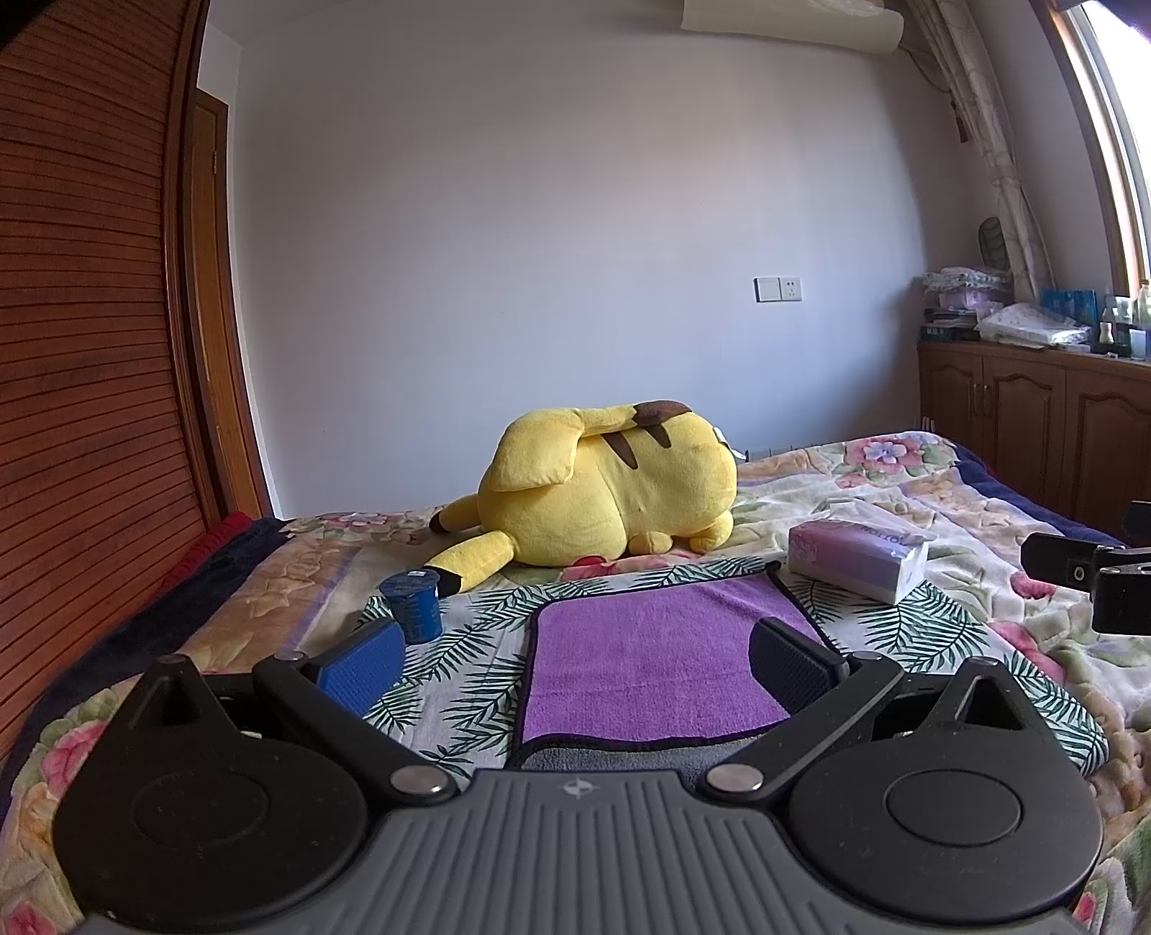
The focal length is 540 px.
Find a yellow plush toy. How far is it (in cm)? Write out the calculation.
Location: (613, 489)
Endpoints: (571, 408), (592, 556)
Size in the image = √((592 − 571)² + (556 − 408)²) = 149 px
True size ≈ 21.1 cm
Distance from the camera = focal length × true size ÷ size in the image = 540 × 21.1 ÷ 149 = 76.5 cm
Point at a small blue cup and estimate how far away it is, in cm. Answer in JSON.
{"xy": [412, 604], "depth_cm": 53.0}
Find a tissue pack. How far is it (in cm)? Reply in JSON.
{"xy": [856, 558], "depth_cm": 52.1}
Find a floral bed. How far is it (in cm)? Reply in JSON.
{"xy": [935, 495], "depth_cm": 80.2}
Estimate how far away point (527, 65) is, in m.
1.39
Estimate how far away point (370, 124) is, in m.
1.43
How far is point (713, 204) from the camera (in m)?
1.55
